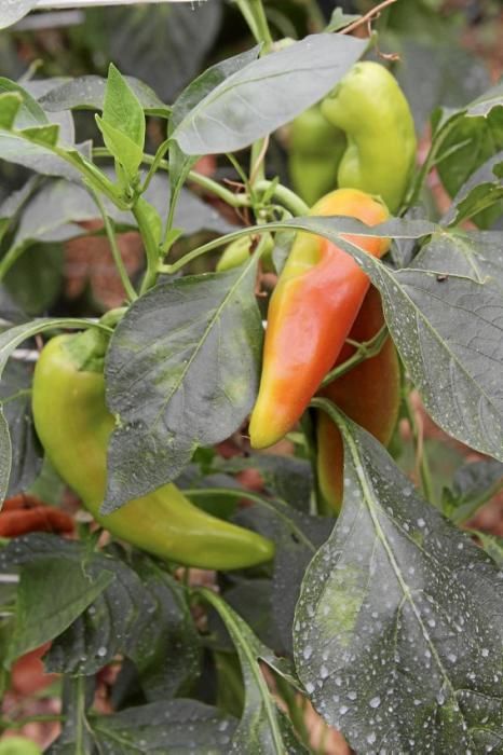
Operator: Depth reading at the ripening pepper at (312,316)?
a) 0.399 metres b) 0.721 metres
Robot: b
Operator: Depth reading at the leaf with pale spots at (179,376)?
a) 0.421 metres b) 0.708 metres
Robot: b
Operator: Depth reading at point (393,153)?
a) 0.830 metres b) 0.591 metres c) 1.164 metres d) 1.633 metres
Robot: a
Operator: Depth reading at the green pepper at (86,464)?
a) 0.544 metres b) 0.783 metres c) 1.128 metres d) 0.377 metres
Robot: b
